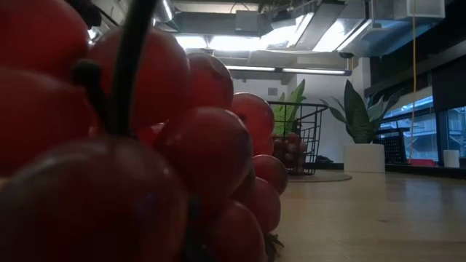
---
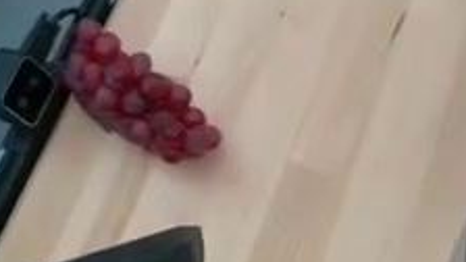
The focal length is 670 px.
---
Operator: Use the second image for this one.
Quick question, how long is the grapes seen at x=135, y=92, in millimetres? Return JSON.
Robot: {"result_mm": 125}
